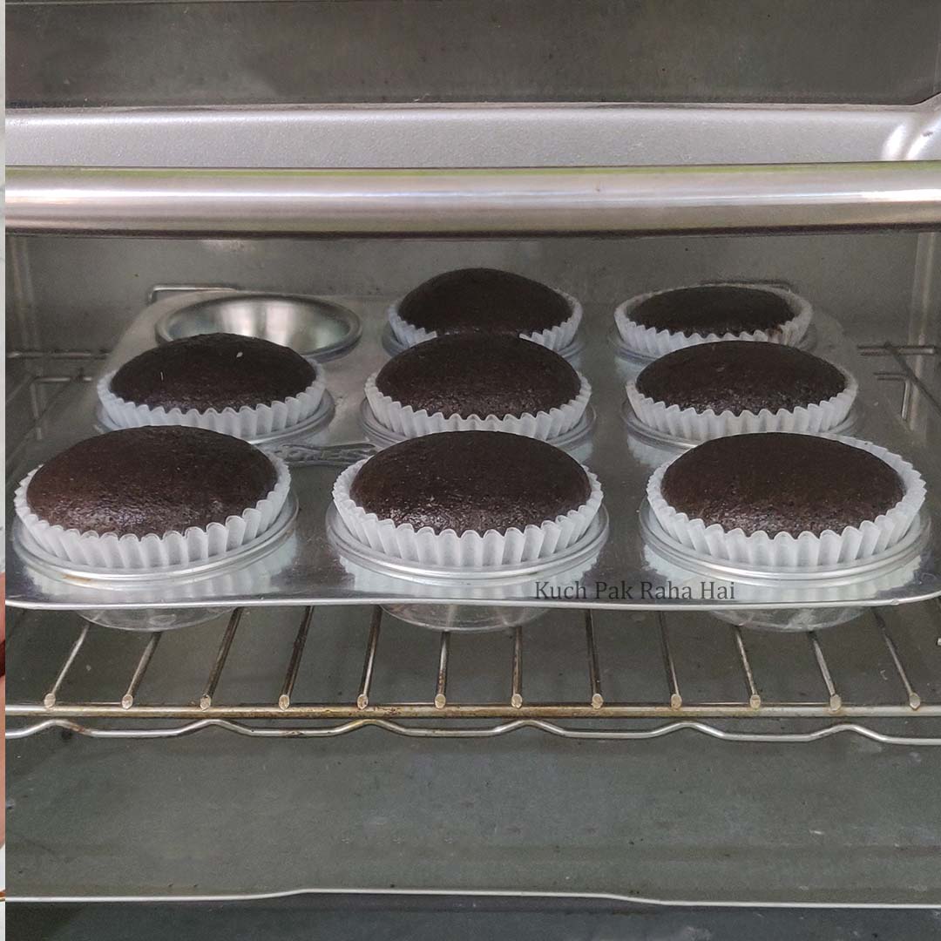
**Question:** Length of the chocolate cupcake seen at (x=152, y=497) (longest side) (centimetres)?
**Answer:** Best guess, 7.2 cm.

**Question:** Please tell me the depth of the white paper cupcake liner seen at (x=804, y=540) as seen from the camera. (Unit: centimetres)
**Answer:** I'd say 46.3 cm.

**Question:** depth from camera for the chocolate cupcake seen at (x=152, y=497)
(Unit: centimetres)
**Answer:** I'd say 48.1 cm.

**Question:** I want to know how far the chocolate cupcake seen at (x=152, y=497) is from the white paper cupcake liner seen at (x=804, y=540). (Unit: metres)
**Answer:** ~0.169 m

